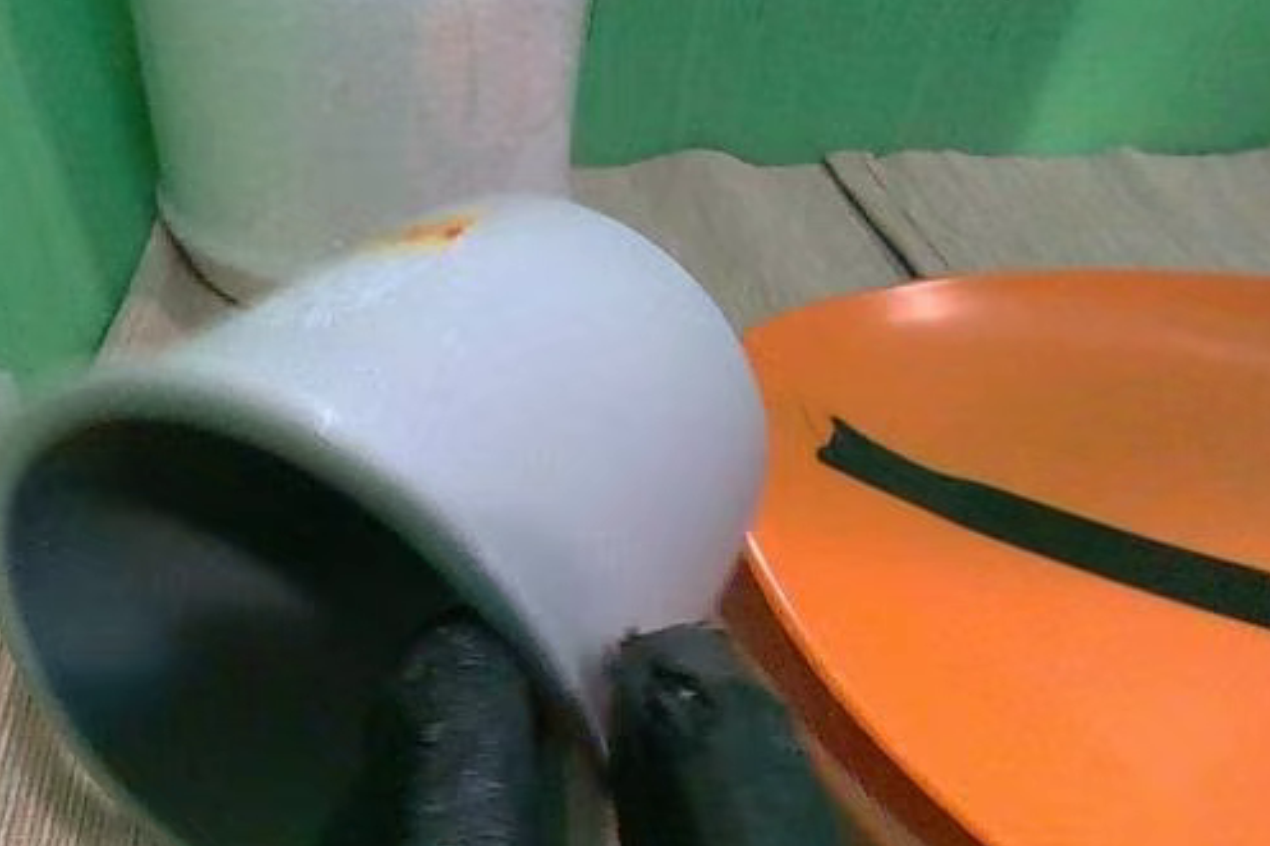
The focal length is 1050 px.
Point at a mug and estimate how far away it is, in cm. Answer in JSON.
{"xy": [491, 417], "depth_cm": 9.8}
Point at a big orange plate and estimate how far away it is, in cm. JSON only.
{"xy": [1100, 724], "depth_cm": 18.8}
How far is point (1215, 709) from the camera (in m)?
0.19
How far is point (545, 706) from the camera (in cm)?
8.8
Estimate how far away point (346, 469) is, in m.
0.09
